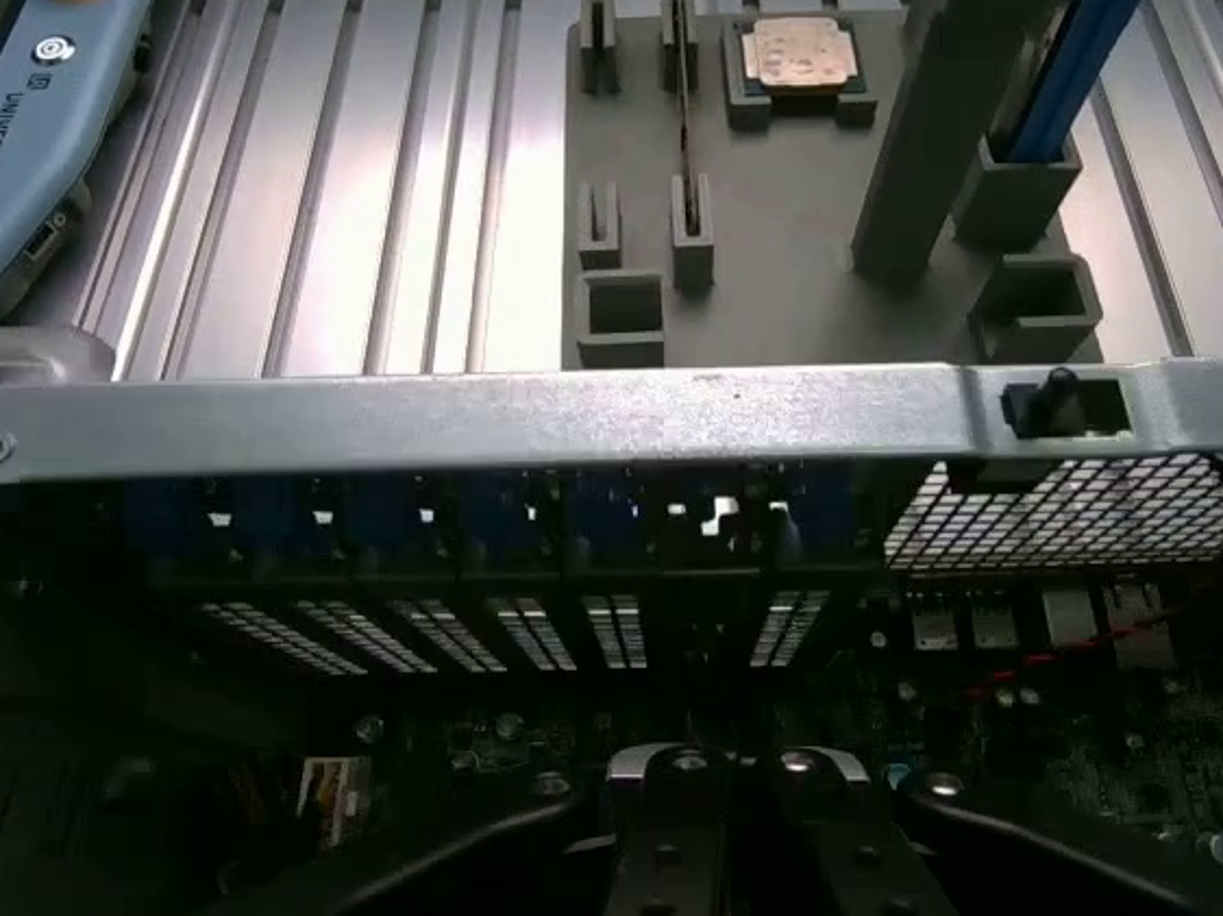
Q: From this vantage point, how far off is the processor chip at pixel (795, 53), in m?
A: roughly 0.391m
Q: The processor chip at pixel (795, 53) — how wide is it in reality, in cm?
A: roughly 5.0cm
